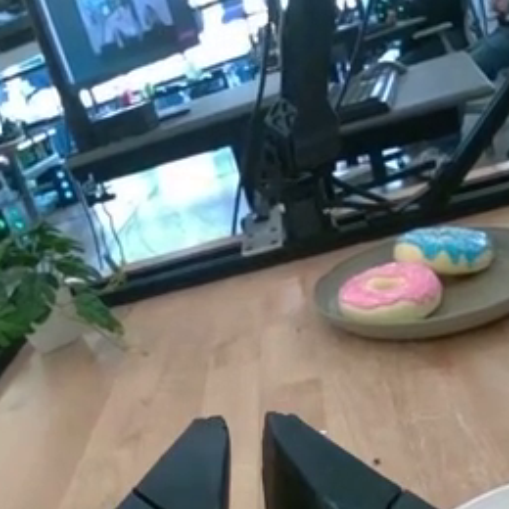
- Estimate the pink-iced donut at (394, 294)'s real width, not how big it looks in the image. Measure in cm. Round it.
- 8 centimetres.
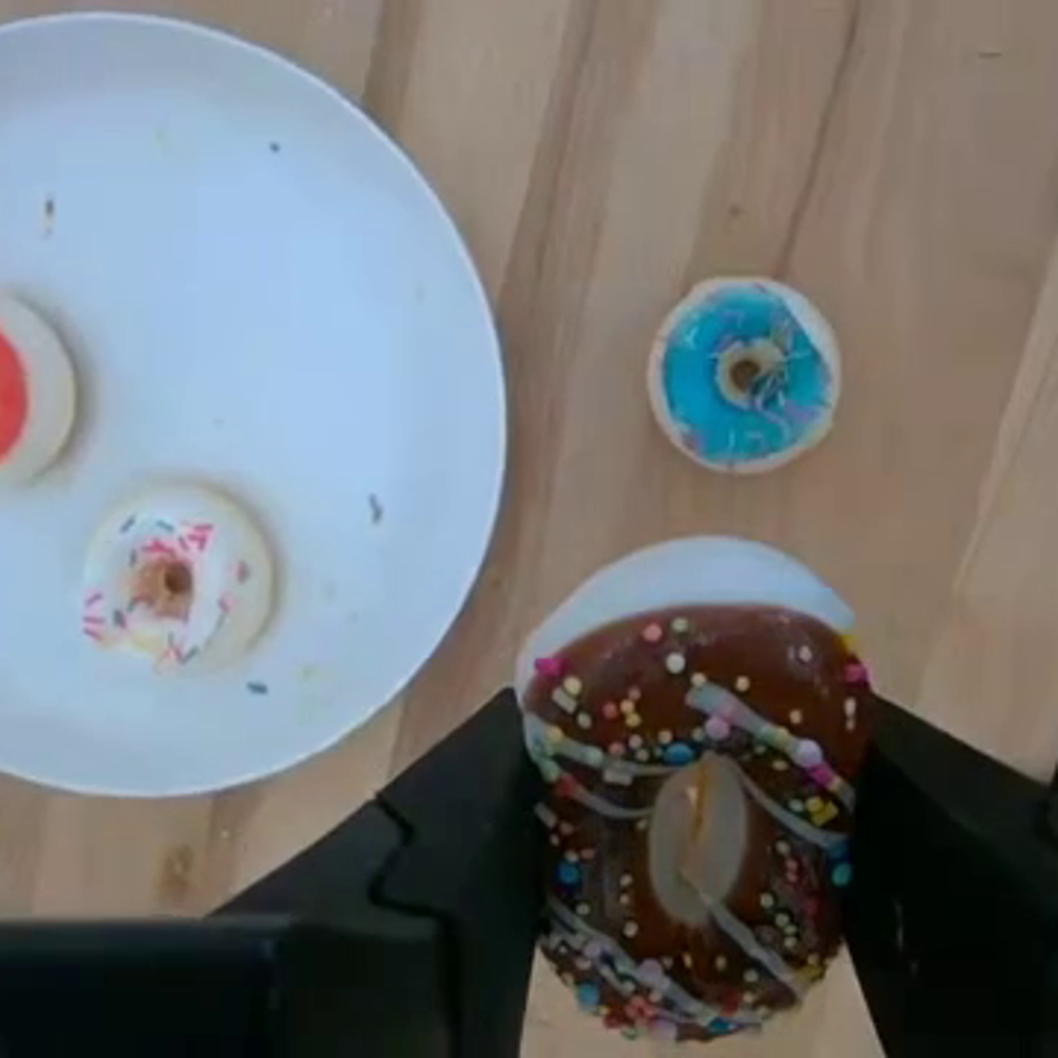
- Estimate the tiny blue donut at (745, 354)'s real width, not how big it looks in the image. Measure in cm. Round it.
- 5 centimetres.
